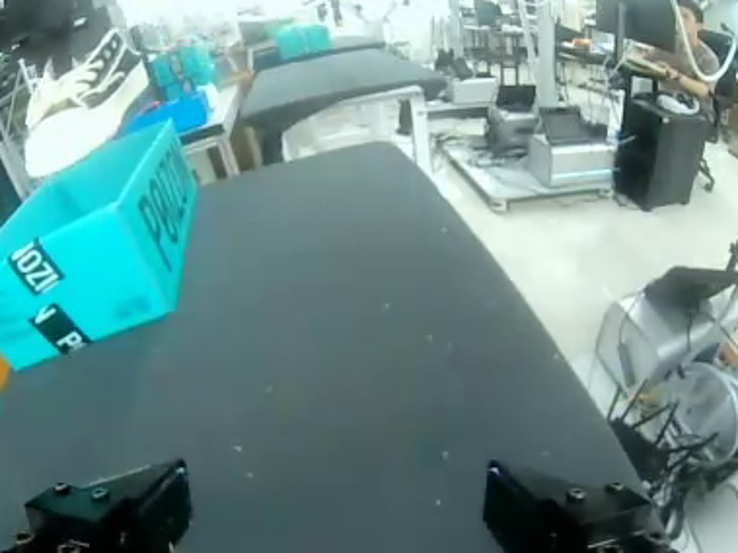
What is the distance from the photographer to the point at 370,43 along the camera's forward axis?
246.5 cm

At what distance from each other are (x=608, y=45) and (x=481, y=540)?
2.436 m

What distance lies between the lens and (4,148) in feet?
8.699

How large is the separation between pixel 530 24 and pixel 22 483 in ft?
8.034

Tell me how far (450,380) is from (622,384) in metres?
0.894

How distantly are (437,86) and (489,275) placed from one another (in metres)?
1.104

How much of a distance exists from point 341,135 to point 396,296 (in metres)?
2.746

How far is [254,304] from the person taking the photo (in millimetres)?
450

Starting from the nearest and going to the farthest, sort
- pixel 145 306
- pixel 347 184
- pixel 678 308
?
pixel 145 306 → pixel 347 184 → pixel 678 308

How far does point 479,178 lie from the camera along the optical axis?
203.2 centimetres

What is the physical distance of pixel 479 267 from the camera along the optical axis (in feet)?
1.469

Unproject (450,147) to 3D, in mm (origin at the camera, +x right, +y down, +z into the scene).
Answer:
(509, -804, 2431)

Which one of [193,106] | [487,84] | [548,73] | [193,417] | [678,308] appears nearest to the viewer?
[193,417]

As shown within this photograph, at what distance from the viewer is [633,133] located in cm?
171.6

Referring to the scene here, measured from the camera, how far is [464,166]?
2.162 m

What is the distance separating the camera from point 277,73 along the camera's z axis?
1935 millimetres

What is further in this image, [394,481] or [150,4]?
[150,4]

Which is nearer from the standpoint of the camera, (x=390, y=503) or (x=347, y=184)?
(x=390, y=503)

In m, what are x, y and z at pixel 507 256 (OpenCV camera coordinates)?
(0.571, -0.093, 1.639)

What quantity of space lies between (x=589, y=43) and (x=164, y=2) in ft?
16.533

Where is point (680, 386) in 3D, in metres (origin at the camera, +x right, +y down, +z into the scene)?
(0.755, 0.231, 0.752)

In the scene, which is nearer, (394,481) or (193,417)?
(394,481)

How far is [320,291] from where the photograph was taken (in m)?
0.453
